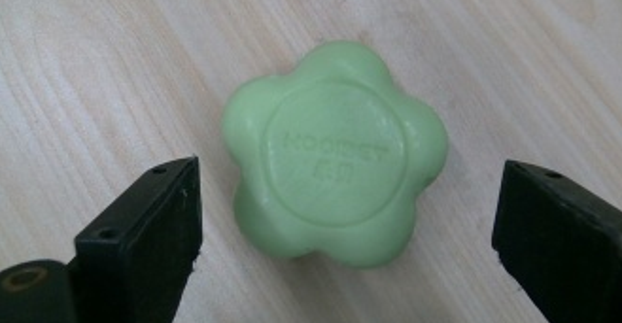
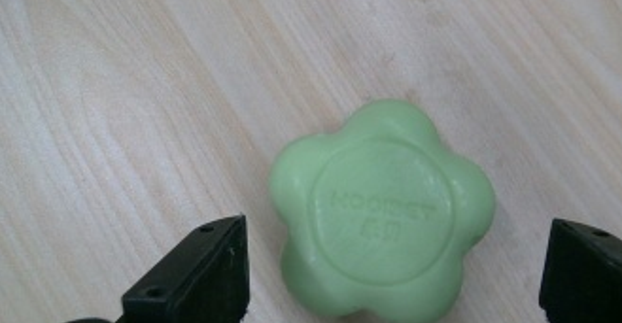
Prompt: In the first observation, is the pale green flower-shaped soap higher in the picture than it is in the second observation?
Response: Yes

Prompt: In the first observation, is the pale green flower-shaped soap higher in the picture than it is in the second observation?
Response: Yes

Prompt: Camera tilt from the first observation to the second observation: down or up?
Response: Up

